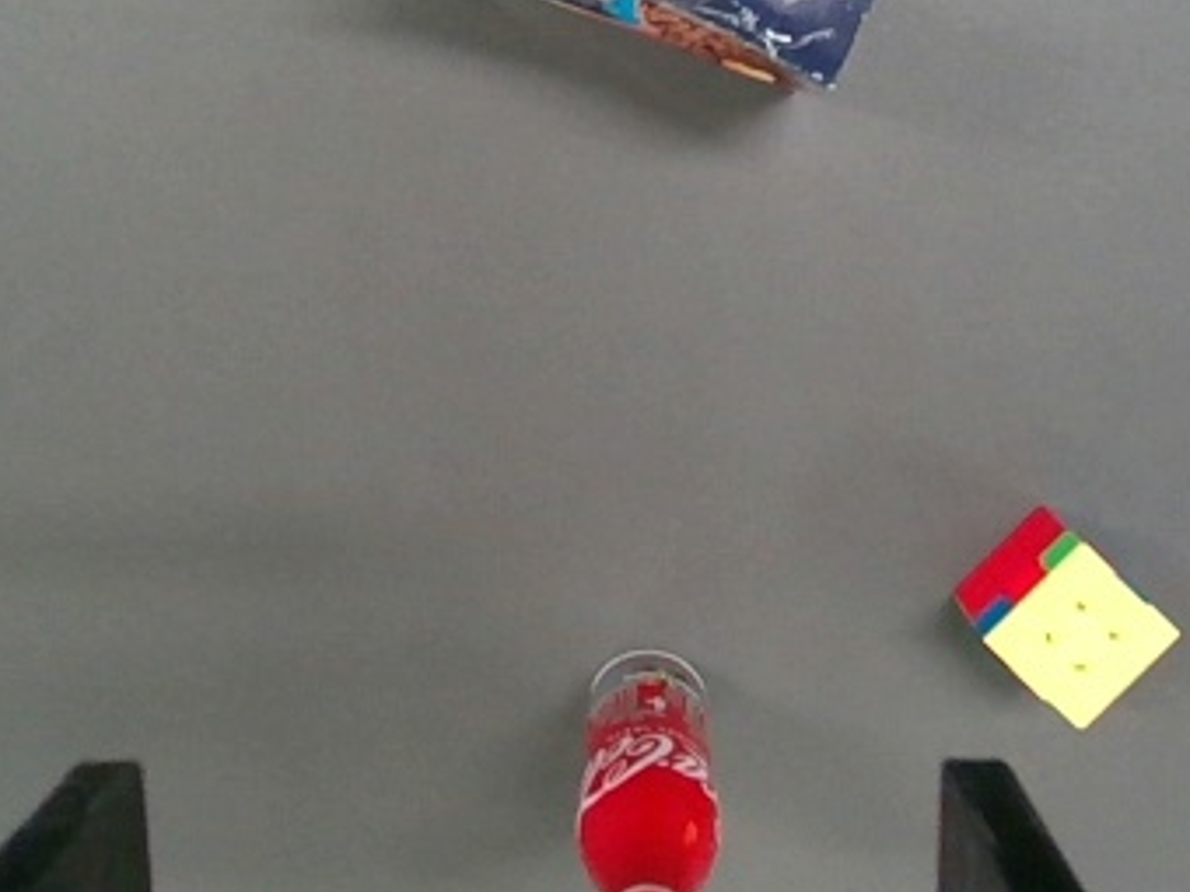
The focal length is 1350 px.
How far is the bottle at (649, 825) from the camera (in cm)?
48.2
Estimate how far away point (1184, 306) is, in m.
0.573
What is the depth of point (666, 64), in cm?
55.8
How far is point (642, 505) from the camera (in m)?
0.585
